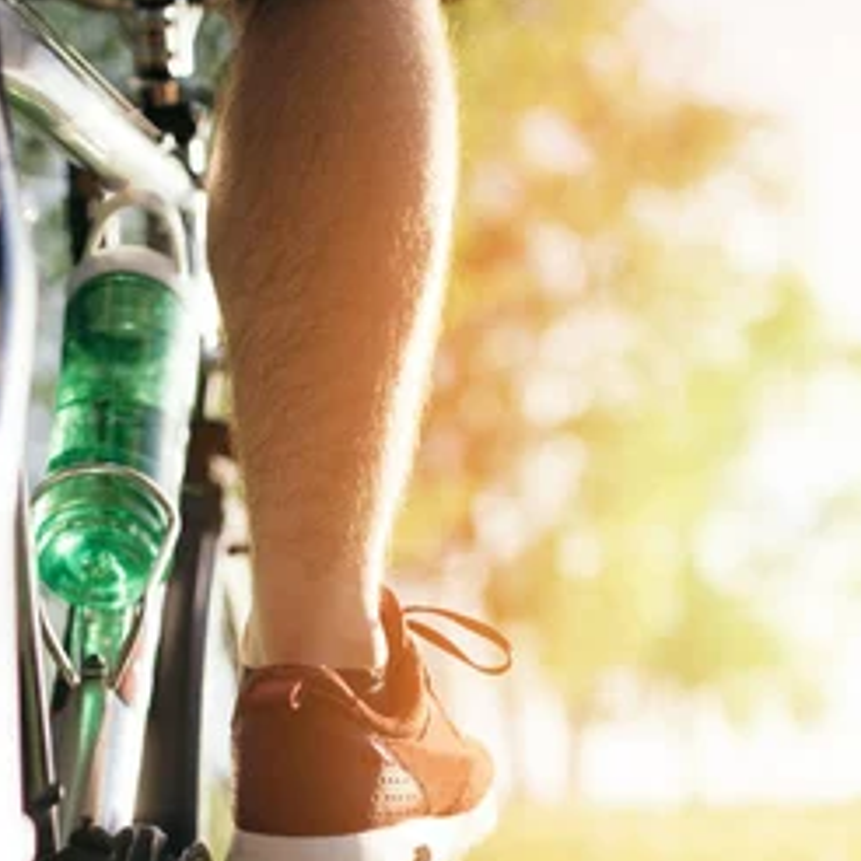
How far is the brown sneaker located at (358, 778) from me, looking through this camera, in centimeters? 149.5 cm.
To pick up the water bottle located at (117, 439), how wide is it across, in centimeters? 6.8 cm.
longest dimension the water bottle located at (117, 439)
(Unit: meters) 0.215 m.
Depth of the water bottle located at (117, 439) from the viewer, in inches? 61.2 in.
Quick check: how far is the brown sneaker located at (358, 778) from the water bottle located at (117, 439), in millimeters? 224 mm.
